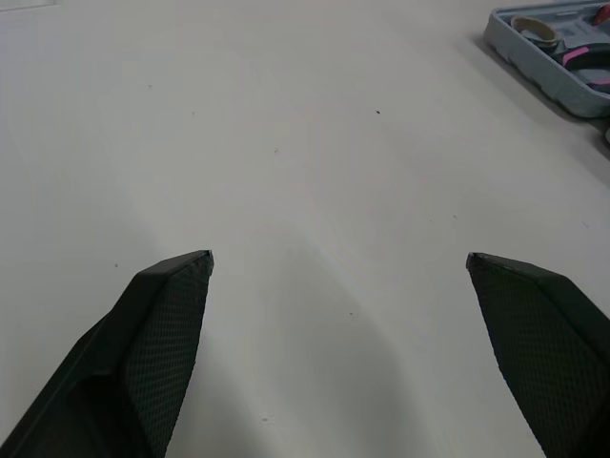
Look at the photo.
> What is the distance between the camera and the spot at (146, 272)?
7.6 cm.
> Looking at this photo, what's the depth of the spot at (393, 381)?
13.9 cm.
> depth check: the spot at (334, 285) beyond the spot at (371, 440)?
Yes.
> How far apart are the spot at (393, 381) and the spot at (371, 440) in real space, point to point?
2.2 cm.
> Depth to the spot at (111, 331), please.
6.2 cm.
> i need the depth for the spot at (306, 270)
16.5 cm.
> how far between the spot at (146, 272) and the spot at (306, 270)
9.5 cm.
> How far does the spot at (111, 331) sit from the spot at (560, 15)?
42.3 cm.
